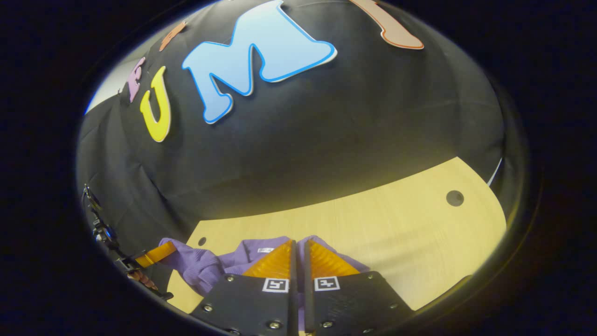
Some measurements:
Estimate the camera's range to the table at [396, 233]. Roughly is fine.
approx. 23 centimetres

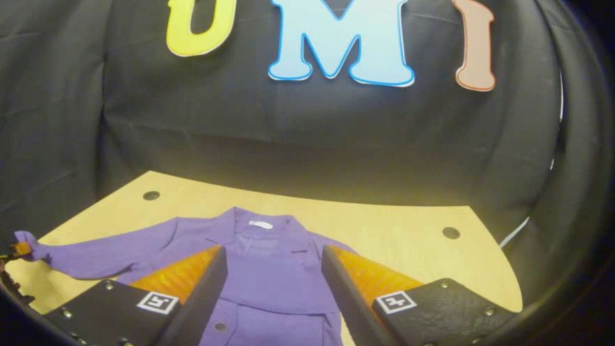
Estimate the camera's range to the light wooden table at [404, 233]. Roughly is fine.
approx. 48 centimetres

